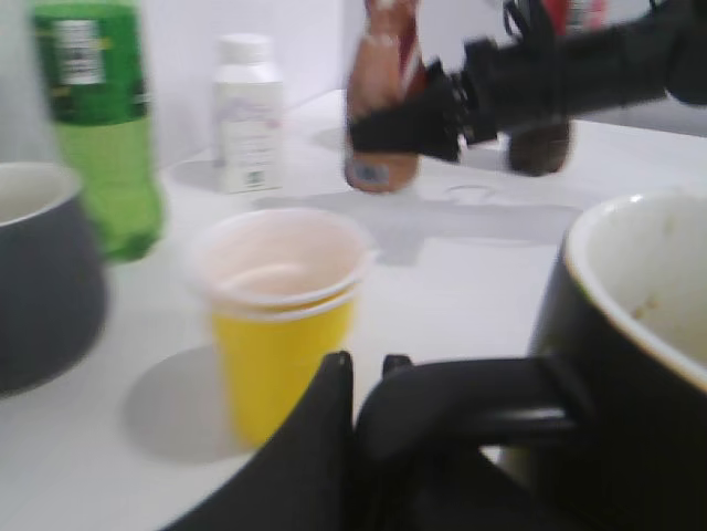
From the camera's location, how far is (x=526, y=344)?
301mm

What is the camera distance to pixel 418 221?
0.427 metres

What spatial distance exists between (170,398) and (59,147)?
18.2 cm

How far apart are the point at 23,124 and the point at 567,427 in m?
0.430

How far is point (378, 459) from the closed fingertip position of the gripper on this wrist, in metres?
0.048

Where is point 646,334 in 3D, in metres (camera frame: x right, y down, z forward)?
(0.034, 0.010, 0.063)

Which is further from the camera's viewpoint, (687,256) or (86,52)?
(86,52)

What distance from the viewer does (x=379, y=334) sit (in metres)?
0.304

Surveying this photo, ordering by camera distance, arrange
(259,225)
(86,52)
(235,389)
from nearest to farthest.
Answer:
(235,389) → (259,225) → (86,52)

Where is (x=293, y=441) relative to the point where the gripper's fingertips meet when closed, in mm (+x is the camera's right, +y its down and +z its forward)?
(-12, -6, -38)

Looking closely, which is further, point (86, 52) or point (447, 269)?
point (447, 269)

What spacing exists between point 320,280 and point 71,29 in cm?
20.2

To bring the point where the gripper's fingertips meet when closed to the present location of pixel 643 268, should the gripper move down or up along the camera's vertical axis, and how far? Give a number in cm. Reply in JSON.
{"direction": "up", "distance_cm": 3.1}

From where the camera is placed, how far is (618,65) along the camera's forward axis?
0.312 meters

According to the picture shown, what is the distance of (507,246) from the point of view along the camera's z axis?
39.7cm

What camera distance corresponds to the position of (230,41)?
427mm

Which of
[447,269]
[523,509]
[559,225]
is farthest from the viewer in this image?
[559,225]

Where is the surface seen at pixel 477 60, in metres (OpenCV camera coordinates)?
(0.076, -0.114, 0.334)

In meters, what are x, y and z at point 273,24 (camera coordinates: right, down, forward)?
(-0.092, -0.254, 0.628)

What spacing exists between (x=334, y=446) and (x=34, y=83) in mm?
409

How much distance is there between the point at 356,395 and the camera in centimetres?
26.3

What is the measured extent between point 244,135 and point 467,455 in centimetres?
40.1

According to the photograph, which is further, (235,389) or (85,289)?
(85,289)

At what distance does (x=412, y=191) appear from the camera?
47.8 cm

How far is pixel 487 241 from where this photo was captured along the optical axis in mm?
403

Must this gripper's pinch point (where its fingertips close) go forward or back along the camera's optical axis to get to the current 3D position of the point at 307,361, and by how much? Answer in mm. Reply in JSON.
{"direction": "forward", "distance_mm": 90}

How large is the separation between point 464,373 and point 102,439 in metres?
0.217
